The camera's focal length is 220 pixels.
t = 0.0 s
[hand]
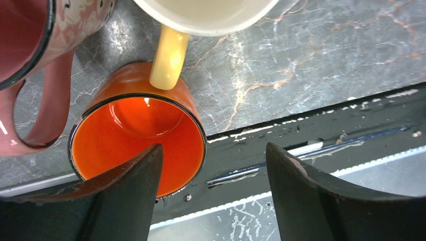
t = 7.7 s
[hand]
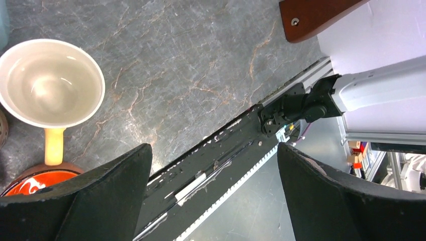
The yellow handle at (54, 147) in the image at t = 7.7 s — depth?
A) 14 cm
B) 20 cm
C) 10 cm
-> B) 20 cm
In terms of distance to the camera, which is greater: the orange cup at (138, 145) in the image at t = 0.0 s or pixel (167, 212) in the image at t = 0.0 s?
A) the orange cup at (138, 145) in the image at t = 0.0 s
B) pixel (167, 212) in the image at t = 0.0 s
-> B) pixel (167, 212) in the image at t = 0.0 s
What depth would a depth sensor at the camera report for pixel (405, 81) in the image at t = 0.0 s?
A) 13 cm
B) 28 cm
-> B) 28 cm
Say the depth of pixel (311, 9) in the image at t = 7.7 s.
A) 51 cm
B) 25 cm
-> A) 51 cm
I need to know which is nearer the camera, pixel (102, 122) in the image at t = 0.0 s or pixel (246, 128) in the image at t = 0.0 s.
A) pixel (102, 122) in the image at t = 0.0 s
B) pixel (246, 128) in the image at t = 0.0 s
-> A) pixel (102, 122) in the image at t = 0.0 s
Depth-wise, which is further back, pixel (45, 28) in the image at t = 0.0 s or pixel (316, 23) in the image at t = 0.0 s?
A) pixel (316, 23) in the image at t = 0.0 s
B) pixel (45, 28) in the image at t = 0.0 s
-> A) pixel (316, 23) in the image at t = 0.0 s
